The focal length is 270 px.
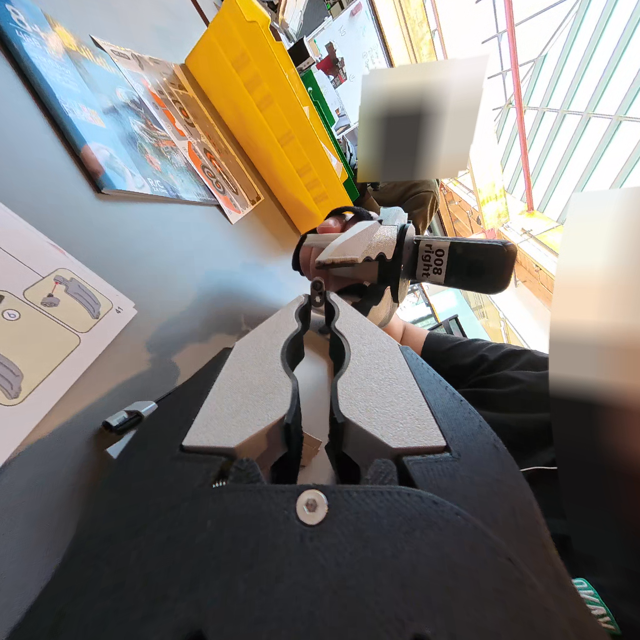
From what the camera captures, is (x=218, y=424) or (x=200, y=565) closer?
(x=200, y=565)

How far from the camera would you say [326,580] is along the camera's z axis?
0.042 meters

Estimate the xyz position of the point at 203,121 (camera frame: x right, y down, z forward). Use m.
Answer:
(-0.136, -0.231, 0.312)

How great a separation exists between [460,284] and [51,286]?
277 mm

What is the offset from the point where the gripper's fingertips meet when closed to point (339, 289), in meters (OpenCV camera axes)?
(0.018, -0.012, 0.084)

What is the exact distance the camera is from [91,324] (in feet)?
0.428

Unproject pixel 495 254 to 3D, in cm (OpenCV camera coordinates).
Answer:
(14.1, -5.3, 21.5)

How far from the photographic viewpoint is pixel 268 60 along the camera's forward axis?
0.323 metres

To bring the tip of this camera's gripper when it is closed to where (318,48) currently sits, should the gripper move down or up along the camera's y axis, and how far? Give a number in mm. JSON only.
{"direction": "up", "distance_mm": 2870}

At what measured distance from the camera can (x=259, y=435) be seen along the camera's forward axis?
0.067 metres

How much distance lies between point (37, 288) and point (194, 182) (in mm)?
175

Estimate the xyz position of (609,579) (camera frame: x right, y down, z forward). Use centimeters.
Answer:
(24.4, 21.8, 22.6)

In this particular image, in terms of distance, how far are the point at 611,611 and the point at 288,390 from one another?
1.135 ft

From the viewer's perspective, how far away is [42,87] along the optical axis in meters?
0.150

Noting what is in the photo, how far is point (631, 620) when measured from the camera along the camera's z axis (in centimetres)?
20.6

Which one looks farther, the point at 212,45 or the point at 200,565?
the point at 212,45

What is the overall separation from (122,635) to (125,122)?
0.278m

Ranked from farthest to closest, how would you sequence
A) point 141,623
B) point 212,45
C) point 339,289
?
point 212,45 → point 339,289 → point 141,623

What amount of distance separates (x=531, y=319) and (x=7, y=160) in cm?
633.9

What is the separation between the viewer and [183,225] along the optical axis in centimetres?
21.7

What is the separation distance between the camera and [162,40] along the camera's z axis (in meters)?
0.309

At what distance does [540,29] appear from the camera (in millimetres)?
4548

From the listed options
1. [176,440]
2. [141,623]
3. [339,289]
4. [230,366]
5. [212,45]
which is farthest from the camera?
[212,45]

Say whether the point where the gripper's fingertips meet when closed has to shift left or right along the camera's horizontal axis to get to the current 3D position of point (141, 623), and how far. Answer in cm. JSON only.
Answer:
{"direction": "left", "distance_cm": 2.5}

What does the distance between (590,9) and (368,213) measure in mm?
7535

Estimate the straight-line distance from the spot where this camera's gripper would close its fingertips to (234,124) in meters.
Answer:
0.359
